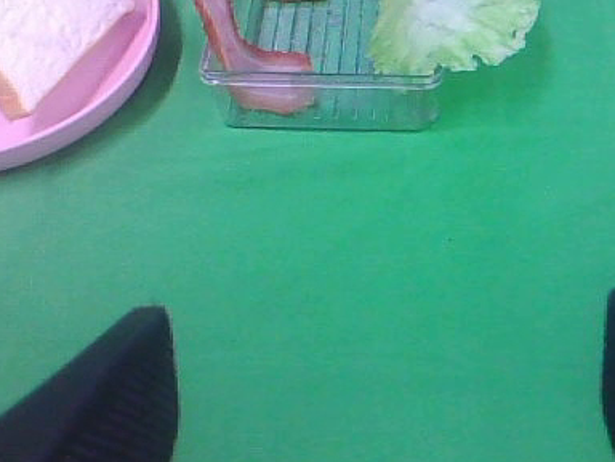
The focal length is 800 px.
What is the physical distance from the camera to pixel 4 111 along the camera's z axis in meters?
0.458

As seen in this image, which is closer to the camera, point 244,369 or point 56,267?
point 244,369

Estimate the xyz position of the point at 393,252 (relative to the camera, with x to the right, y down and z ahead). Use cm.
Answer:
(4.4, 1.1, 40.8)

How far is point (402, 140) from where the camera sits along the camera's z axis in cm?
44.8

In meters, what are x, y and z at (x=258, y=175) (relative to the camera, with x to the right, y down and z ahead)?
(-0.027, -0.030, 0.443)

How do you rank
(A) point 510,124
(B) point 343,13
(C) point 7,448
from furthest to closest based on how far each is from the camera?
(B) point 343,13
(A) point 510,124
(C) point 7,448

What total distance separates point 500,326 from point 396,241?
0.223ft

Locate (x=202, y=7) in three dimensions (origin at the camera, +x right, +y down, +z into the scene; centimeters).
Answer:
(-5.6, -12.0, 42.6)

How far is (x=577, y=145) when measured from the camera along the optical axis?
1.434 ft

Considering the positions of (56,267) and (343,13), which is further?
(343,13)

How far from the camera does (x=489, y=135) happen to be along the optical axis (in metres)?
0.446

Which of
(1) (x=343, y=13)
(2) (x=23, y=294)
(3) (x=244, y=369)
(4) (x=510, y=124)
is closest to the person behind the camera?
(3) (x=244, y=369)

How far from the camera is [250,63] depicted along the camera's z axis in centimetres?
46.5

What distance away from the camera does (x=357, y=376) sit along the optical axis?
37.4cm

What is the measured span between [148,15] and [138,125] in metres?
0.076

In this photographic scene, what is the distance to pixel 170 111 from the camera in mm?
473

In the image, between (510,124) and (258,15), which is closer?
(510,124)

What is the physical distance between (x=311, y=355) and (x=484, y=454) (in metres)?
0.088

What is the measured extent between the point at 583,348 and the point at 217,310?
174mm

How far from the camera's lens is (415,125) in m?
0.449

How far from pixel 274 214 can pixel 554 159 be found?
157 millimetres

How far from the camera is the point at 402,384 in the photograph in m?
0.370

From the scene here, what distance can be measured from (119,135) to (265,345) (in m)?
0.160
